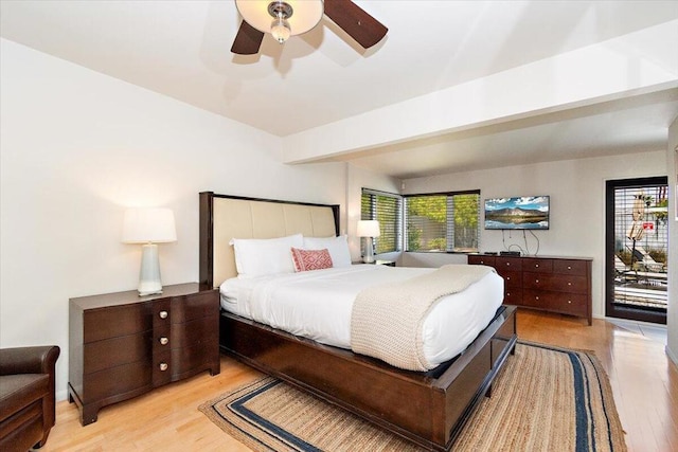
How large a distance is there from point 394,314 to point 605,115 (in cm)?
287

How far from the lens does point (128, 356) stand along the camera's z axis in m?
2.18

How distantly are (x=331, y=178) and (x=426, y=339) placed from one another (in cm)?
343

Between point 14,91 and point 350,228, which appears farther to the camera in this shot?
point 350,228

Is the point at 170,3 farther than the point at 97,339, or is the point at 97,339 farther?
the point at 97,339

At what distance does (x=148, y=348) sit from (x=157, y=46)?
209cm

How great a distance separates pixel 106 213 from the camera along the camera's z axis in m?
2.51

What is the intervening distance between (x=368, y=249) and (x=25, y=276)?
376 centimetres

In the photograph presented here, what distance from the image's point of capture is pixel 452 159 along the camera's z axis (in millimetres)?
4754

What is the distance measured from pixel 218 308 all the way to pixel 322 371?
1121 millimetres

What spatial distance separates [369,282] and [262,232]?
4.96ft

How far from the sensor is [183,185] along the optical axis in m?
3.02

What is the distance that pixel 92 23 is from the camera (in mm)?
1889

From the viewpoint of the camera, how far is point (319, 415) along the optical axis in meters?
2.10

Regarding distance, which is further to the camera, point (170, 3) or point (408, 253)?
point (408, 253)

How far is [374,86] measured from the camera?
2607 millimetres

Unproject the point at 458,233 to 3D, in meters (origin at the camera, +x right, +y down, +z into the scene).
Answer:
(2.23, 0.14, 5.90)

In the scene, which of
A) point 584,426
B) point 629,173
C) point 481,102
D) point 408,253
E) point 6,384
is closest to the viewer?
point 6,384

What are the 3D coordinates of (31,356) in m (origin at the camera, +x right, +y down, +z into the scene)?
(-1.71, 0.72, 1.75)

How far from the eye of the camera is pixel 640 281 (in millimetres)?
4332

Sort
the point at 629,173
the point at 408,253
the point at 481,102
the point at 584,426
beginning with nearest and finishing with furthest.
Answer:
the point at 584,426, the point at 481,102, the point at 629,173, the point at 408,253

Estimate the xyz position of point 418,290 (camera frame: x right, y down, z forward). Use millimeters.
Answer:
(484, 391, 1908)

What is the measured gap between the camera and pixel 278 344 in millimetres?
2365
